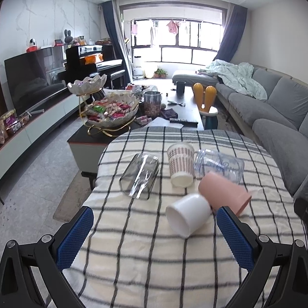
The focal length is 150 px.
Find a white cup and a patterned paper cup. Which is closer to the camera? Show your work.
White cup: at (189, 214), depth ≈ 22.9 cm
Patterned paper cup: at (181, 164), depth ≈ 33.2 cm
Depths: 22.9 < 33.2
Answer: white cup
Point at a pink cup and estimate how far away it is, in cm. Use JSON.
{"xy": [225, 193], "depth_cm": 26.2}
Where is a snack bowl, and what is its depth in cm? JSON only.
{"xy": [111, 110], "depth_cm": 68.9}
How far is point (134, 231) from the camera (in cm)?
26.7
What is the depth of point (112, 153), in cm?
44.5
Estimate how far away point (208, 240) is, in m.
0.250
